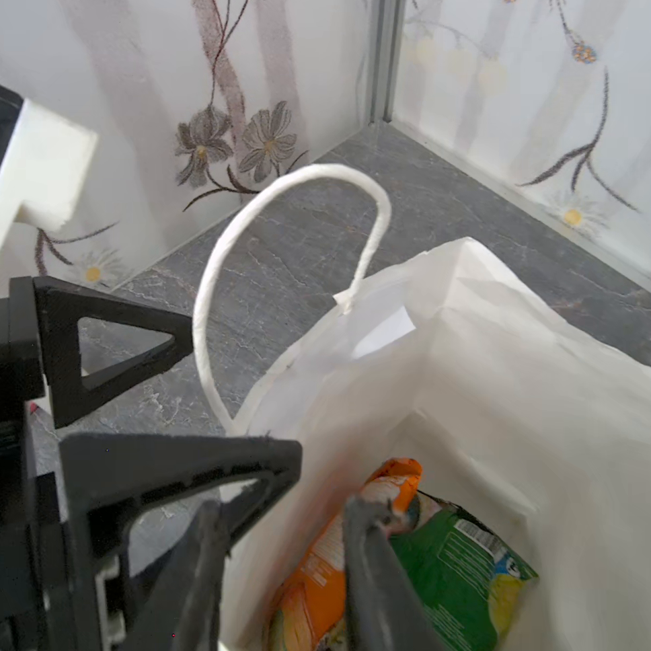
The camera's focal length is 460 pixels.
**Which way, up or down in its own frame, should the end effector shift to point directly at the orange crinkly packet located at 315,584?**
down

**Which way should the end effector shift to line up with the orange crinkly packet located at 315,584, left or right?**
right

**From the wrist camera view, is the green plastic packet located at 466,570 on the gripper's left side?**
no

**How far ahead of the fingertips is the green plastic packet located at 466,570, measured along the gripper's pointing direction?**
5.3 inches

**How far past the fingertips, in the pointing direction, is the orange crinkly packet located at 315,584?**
4.2 inches

